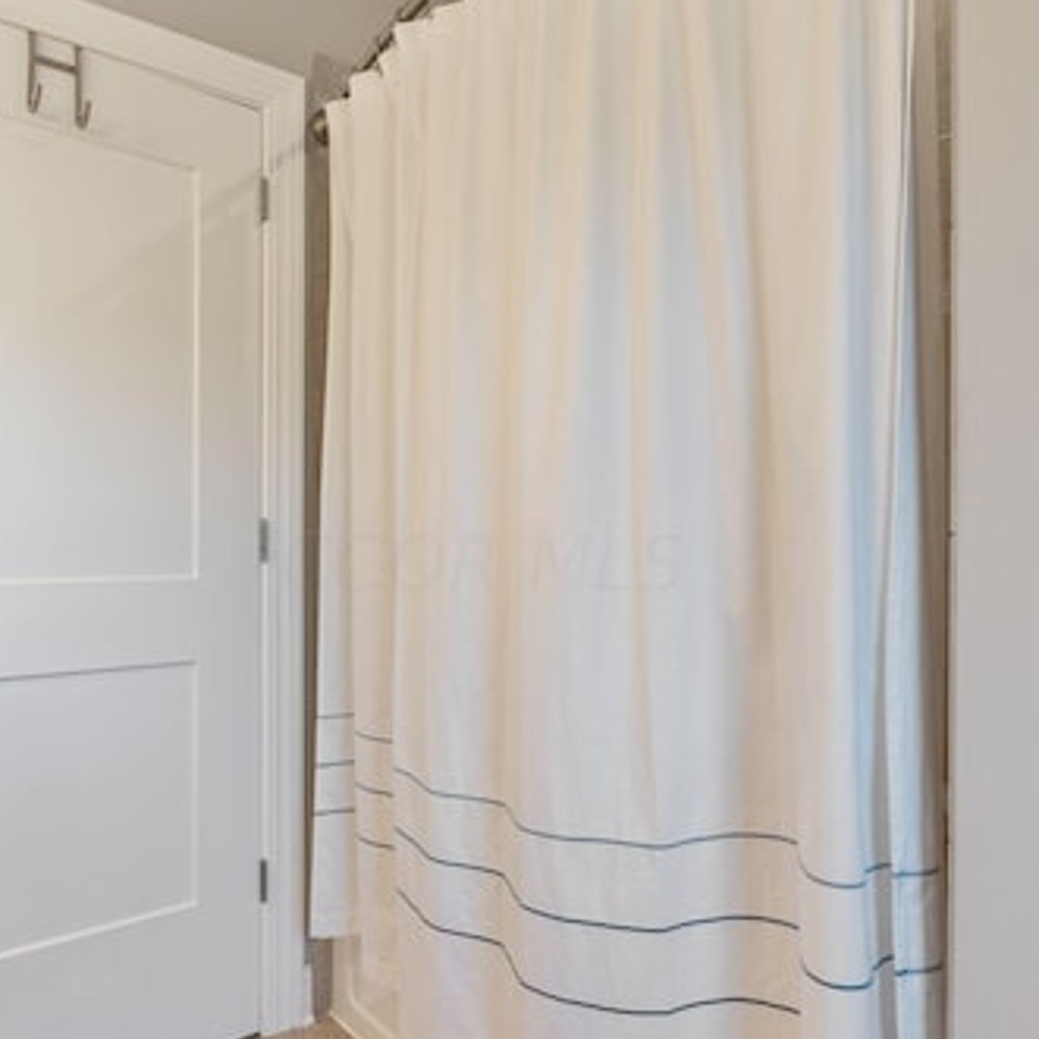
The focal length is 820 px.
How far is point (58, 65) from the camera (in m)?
1.578
